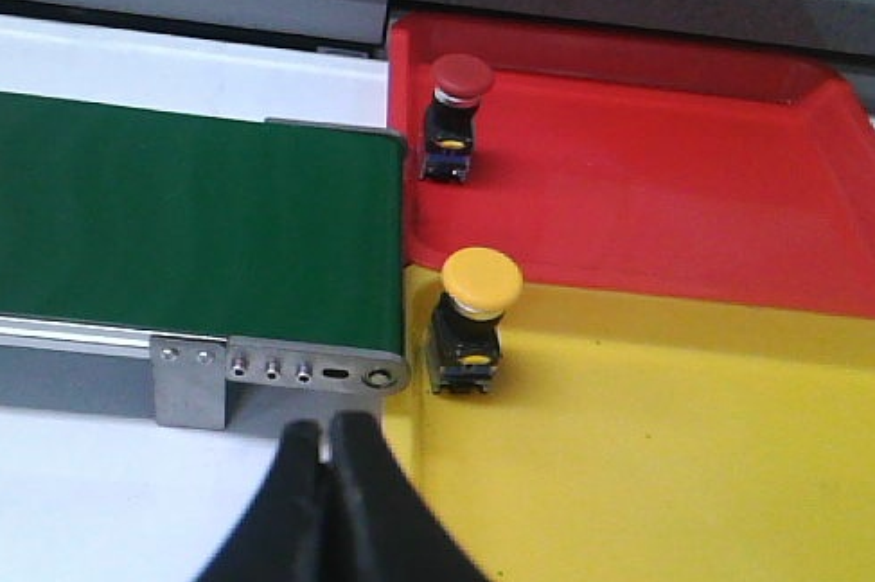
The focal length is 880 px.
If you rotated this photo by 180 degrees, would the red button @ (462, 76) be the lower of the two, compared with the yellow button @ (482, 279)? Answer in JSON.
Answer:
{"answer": "yes"}
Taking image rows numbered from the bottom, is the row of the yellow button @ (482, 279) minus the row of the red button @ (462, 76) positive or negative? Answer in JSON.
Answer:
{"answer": "negative"}
